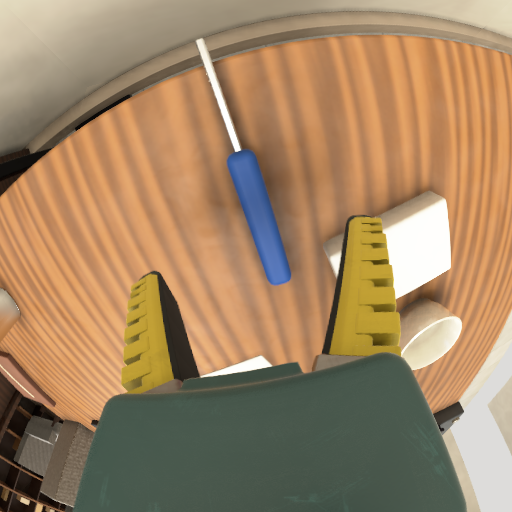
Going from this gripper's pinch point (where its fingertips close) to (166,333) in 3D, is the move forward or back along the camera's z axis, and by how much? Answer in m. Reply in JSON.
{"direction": "back", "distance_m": 0.050}

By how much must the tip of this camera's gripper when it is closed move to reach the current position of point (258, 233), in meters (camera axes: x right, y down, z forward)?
(0.003, -0.024, 0.068)

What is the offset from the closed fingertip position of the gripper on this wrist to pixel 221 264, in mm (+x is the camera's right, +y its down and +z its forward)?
(-33, 3, 103)

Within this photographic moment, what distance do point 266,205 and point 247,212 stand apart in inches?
0.65

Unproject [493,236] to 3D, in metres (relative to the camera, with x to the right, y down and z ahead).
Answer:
(0.328, -0.027, 0.233)

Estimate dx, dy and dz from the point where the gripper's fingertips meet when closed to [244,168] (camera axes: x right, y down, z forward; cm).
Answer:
(-0.8, -7.1, 4.1)

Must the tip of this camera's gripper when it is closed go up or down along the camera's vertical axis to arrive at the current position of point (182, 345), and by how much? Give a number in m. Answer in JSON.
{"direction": "down", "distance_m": 0.033}

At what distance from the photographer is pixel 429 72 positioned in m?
0.147

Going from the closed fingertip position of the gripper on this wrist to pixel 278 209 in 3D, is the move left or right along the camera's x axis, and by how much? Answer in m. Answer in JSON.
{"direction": "right", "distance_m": 0.021}

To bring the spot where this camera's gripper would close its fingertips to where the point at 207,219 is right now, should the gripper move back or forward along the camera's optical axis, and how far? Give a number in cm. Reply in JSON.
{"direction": "forward", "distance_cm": 7.9}

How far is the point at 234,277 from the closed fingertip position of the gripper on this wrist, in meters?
0.114

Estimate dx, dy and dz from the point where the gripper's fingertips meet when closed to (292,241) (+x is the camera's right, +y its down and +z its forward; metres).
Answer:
(0.035, -0.019, 0.092)

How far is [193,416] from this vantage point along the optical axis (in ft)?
0.143

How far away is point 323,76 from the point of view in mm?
159

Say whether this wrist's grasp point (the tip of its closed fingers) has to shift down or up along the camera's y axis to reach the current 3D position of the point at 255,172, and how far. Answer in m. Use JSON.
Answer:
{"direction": "up", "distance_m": 0.069}

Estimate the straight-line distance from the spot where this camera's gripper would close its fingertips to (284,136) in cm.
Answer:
11.4

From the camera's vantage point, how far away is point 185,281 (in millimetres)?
253

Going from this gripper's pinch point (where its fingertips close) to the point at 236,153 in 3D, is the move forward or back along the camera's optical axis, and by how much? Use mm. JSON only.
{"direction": "forward", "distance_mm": 38}

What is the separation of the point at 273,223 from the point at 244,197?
0.033 m

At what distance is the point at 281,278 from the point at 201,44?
0.700 feet
